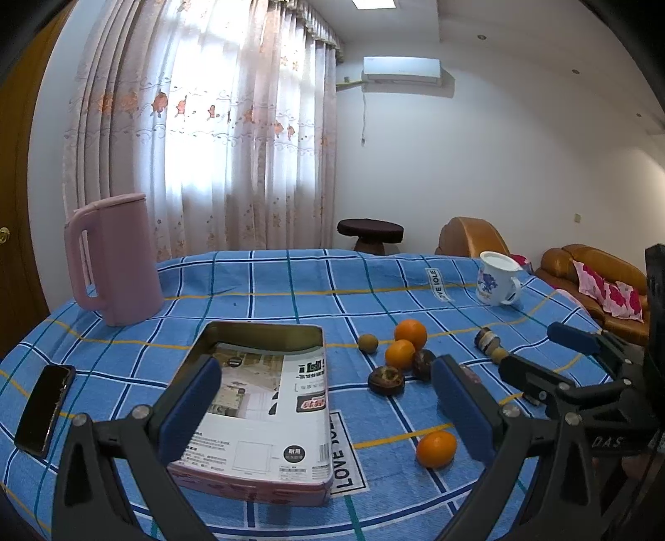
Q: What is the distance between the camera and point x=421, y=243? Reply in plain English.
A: Estimated at 98.8 inches.
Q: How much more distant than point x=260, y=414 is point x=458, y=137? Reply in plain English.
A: Point x=458, y=137 is 68.6 inches farther back.
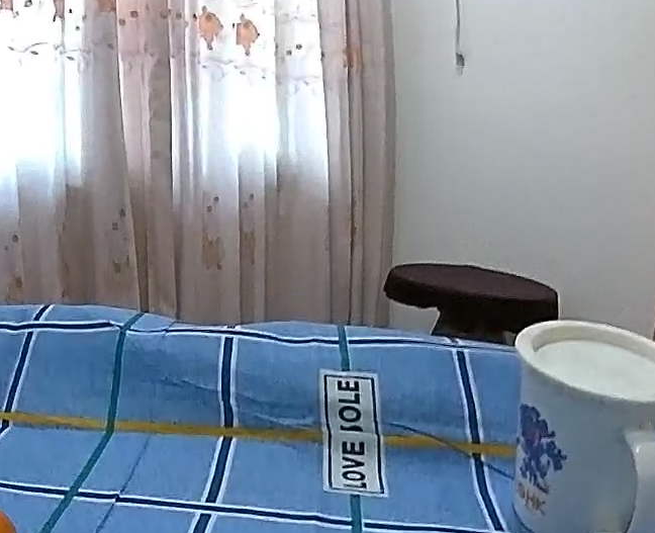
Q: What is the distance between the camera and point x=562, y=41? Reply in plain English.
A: Estimated at 87.6 inches.
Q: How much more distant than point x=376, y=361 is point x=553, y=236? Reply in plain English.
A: Point x=553, y=236 is 76.6 inches farther back.
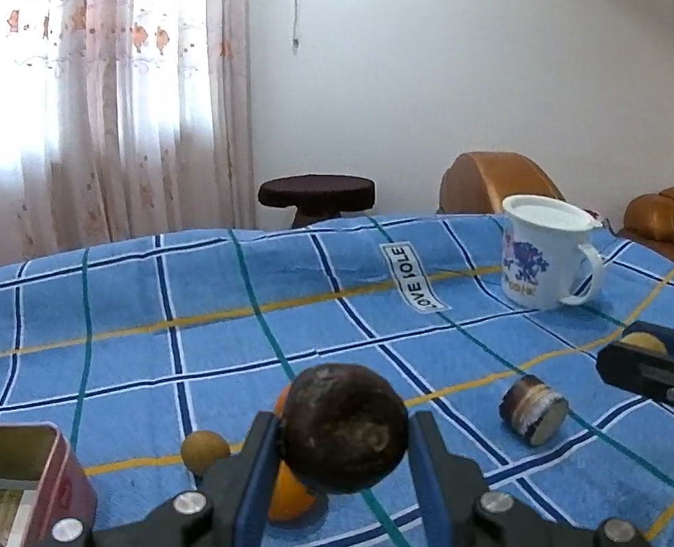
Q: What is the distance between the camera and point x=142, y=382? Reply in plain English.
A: Estimated at 10.7 inches.
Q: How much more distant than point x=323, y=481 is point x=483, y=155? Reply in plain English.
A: Point x=483, y=155 is 53.2 inches farther back.
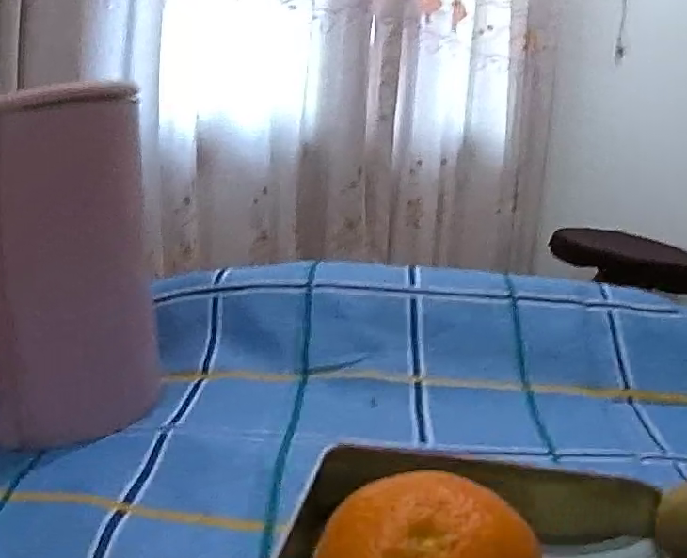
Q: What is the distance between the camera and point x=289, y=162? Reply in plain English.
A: Estimated at 53.1 inches.
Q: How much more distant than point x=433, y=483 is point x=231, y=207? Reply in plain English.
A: Point x=231, y=207 is 45.3 inches farther back.
